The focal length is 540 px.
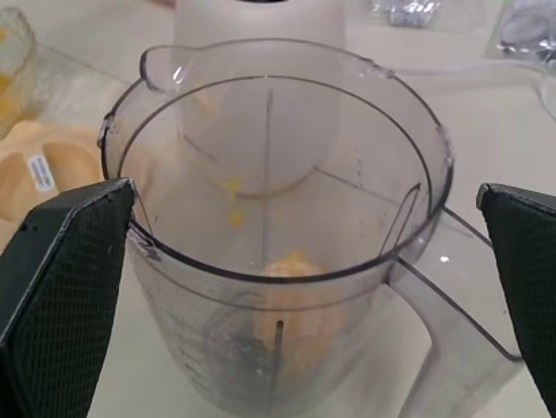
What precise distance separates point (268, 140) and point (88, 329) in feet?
0.664

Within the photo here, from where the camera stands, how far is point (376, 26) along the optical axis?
1.887ft

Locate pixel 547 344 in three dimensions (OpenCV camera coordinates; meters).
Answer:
(0.040, 0.020, 0.081)

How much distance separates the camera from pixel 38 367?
0.208 ft

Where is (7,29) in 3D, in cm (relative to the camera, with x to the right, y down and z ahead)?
(-23.6, -15.7, 45.1)

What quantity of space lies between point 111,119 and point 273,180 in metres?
0.127

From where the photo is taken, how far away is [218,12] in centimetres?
32.8

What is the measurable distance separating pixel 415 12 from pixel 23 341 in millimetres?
602

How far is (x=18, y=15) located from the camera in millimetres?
436

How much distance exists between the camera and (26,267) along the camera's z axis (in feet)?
0.213

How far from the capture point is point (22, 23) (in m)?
0.433

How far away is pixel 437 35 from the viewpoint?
55.9 cm

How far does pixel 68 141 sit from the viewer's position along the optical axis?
401 millimetres

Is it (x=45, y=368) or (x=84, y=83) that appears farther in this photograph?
(x=84, y=83)

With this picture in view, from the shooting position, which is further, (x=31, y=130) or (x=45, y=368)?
(x=31, y=130)

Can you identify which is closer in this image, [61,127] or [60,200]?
[60,200]

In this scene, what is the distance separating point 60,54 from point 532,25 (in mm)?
466

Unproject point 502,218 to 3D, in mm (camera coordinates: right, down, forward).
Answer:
(39, 2, 95)

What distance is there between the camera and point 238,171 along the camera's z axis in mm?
288

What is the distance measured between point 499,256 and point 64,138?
37.2 cm

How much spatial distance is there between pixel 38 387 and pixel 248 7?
299 mm
